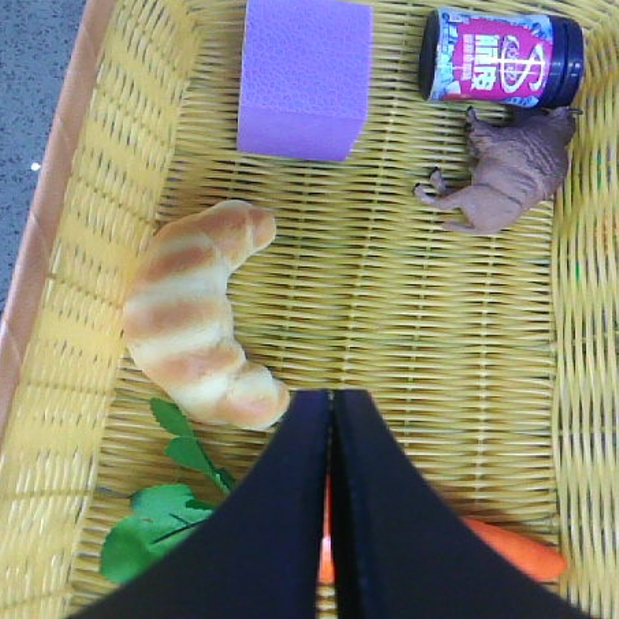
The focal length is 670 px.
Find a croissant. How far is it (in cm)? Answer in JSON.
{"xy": [200, 314], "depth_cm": 30.0}
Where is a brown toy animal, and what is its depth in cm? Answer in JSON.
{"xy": [507, 183], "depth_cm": 34.6}
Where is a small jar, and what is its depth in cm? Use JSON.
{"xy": [500, 56], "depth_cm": 34.9}
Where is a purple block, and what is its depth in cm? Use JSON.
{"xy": [302, 77], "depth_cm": 31.5}
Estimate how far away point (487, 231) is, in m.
0.350
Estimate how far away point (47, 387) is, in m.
0.277
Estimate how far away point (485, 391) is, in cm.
34.0
